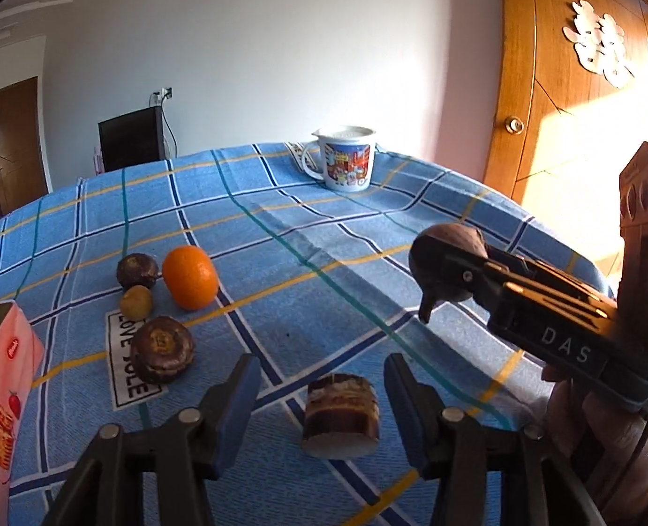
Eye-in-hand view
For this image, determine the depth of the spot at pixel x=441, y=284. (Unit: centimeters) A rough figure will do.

Looks like 15 cm.

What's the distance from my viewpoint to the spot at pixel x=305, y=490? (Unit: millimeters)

It's roughly 96 mm from the lens.

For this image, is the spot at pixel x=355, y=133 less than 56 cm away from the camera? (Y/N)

Y

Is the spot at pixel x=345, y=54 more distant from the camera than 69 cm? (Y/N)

Y

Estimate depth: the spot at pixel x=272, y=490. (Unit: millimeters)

I'd say 94 mm.

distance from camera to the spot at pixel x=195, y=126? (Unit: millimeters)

Depth: 1374 mm.

